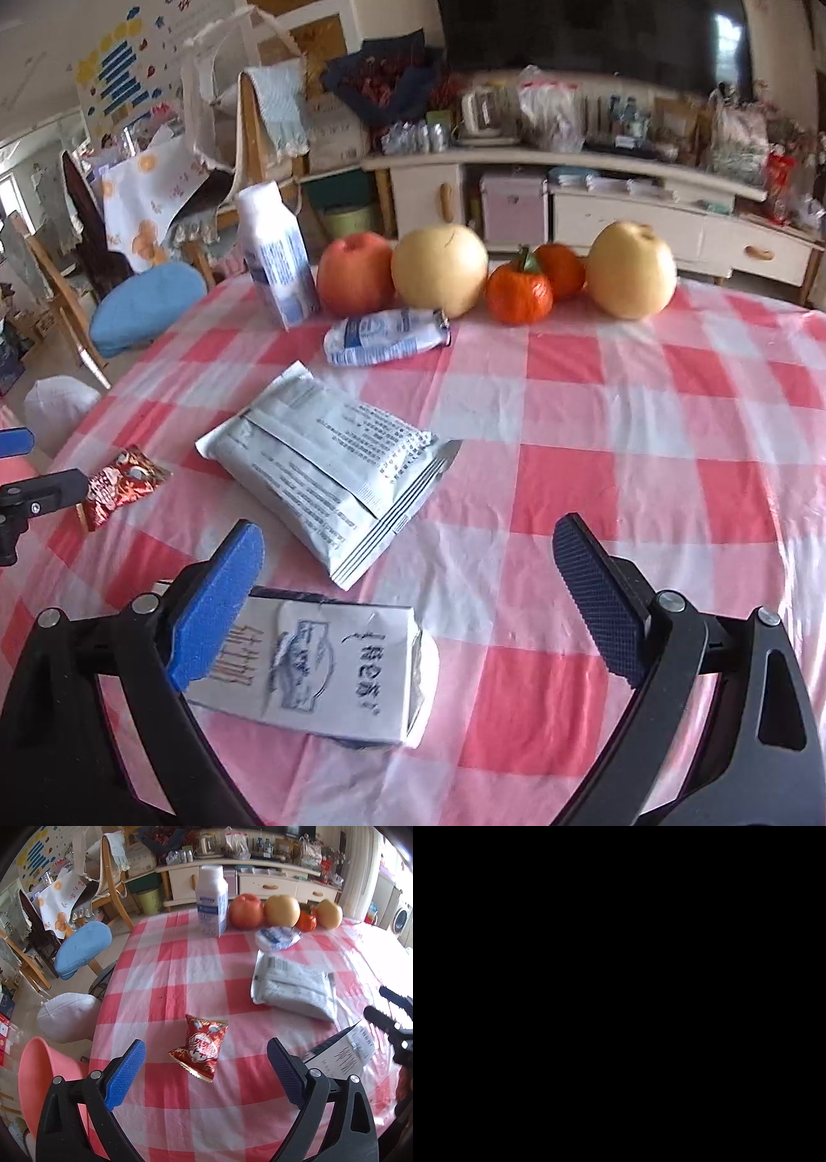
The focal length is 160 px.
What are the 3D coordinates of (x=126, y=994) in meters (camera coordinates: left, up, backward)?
(0.132, 0.004, -0.235)

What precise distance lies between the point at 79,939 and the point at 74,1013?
34.3 centimetres

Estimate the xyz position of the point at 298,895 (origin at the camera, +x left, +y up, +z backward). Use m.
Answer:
(-0.845, 0.945, -1.066)

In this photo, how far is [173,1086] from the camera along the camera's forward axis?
158 millimetres

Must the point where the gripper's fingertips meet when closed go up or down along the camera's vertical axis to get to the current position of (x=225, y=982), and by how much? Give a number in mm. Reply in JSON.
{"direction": "up", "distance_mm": 55}

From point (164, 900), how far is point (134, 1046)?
1.503m

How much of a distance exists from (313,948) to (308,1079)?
29.0cm

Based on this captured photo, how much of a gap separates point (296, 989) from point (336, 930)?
1.043ft

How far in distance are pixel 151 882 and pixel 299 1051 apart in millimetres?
1468

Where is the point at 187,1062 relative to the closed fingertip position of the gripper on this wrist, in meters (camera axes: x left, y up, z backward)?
(0.020, -0.031, -0.018)

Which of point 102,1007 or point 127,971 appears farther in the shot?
point 127,971

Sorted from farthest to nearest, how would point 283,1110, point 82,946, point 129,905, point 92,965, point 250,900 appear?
point 129,905 → point 92,965 → point 82,946 → point 250,900 → point 283,1110

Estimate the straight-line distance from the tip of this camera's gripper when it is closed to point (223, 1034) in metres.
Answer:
0.057

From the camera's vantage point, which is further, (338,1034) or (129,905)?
(129,905)

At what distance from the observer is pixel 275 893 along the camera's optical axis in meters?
1.089

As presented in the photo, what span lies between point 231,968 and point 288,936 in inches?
5.13

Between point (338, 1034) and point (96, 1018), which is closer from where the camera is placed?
point (338, 1034)

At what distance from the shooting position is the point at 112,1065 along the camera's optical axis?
0.246 feet

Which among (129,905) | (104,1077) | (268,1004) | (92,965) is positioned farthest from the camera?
(129,905)

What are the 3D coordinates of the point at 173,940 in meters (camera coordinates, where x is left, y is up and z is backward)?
(0.066, 0.111, -0.298)

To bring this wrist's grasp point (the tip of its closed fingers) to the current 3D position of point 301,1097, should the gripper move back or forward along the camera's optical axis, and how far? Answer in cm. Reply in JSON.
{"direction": "back", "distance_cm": 7.3}

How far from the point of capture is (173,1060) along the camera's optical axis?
175mm

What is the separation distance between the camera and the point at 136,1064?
9.4 cm

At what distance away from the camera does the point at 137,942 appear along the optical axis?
312 millimetres

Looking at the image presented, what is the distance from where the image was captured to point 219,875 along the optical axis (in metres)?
0.197

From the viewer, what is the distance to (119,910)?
95.1cm

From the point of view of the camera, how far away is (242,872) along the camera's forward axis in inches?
38.37
